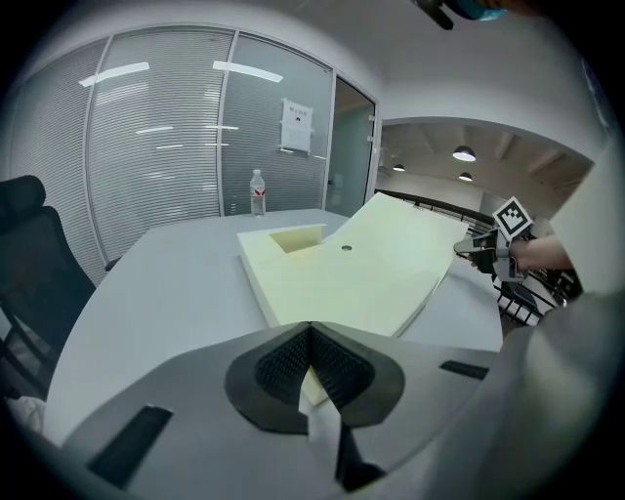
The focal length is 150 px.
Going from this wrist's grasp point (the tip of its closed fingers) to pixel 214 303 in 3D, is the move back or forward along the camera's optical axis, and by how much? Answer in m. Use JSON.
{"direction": "forward", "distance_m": 0.085}

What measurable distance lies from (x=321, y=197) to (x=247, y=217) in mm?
1150

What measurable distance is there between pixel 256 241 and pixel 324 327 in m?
0.23

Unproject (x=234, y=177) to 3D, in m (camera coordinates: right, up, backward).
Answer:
(-0.598, 0.608, -1.043)

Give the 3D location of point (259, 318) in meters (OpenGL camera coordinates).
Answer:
(-0.066, -0.089, -0.182)

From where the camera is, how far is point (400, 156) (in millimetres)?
3454

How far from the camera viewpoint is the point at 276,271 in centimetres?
18.3

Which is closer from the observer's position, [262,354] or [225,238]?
[262,354]

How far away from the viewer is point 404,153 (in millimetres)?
3340

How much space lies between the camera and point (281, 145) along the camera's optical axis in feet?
3.75

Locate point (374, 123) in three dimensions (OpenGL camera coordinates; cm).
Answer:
(98.1, 193.1, -167.7)

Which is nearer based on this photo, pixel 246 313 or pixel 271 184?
pixel 246 313

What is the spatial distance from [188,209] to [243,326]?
119.2 cm

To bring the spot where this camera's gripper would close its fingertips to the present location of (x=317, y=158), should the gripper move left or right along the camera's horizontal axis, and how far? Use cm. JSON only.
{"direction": "right", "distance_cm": 8.7}

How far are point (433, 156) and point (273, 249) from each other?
5.09m

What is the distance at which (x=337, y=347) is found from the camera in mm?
73

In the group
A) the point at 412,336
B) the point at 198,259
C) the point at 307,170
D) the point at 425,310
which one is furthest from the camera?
the point at 307,170

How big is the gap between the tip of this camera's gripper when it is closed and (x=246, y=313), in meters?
0.13

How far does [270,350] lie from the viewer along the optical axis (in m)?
0.07

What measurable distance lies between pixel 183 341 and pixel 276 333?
5.96 inches

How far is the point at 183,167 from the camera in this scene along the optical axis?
77.4 cm

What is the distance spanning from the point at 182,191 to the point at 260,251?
44.38 inches

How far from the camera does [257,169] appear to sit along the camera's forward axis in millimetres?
1125

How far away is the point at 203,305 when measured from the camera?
7.38 inches

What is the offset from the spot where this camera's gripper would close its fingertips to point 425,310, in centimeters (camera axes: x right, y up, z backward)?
(19.1, -4.6, -9.4)

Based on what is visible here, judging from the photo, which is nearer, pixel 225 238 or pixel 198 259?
pixel 198 259

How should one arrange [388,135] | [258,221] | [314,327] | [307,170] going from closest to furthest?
[314,327] < [258,221] < [307,170] < [388,135]
